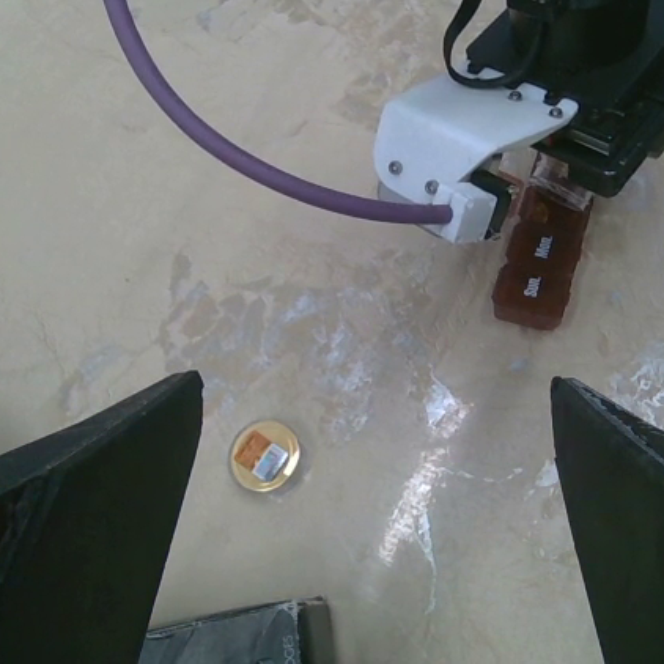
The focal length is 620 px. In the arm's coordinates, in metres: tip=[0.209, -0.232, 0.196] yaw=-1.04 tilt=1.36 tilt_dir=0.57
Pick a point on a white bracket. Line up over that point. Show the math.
White bracket: at (441, 129)
Where the gripper would land: (449, 519)
Gap right in the image ≈ 0.016 m
Gap up in the image ≈ 0.117 m
Image right, in the arm's axes = (cos(yaw), sin(yaw)) = (cos(-1.04), sin(-1.04)) = (0.506, -0.862)
Image up, in the arm's axes = (-sin(yaw), cos(yaw)) = (0.862, 0.506)
Move = gap right × image right + gap up × image up = 0.016 × (0.506, -0.862) + 0.117 × (0.862, 0.506) = (0.109, 0.045) m
Goal = tip + move = (0.209, -0.232) + (0.109, 0.045) = (0.318, -0.187) m
Distance to move = √(0.109² + 0.045²) = 0.118 m
Lined up before the move (within 0.02 m)? 0.118 ≥ 0.02, so no
